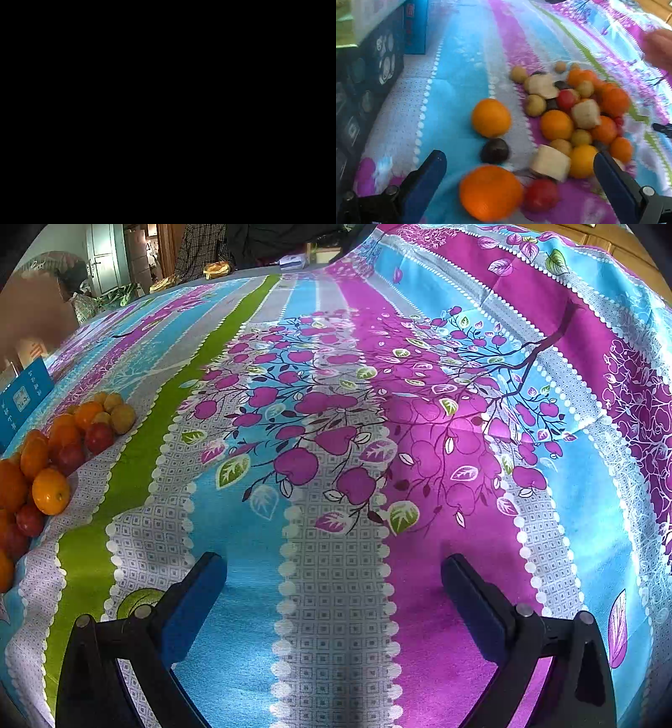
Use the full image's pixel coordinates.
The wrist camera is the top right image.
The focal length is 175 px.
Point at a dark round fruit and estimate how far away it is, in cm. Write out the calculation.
Position in the image: (495, 150)
Edge pixels: (481, 149), (510, 152)
Apparent span = √((510 − 481)² + (152 − 149)²) = 29 px
Actual span ≈ 2.5 cm
Distance from the camera = focal length × actual span ÷ apparent span = 175 × 2.5 ÷ 29 = 15.1 cm
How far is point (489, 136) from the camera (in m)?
0.156
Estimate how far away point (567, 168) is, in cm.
14.5
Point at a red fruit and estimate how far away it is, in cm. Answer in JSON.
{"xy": [541, 195], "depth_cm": 12.2}
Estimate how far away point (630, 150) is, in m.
0.188
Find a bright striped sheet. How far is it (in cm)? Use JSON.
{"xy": [463, 61], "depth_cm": 23.3}
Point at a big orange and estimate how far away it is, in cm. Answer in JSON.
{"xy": [491, 193], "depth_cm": 9.9}
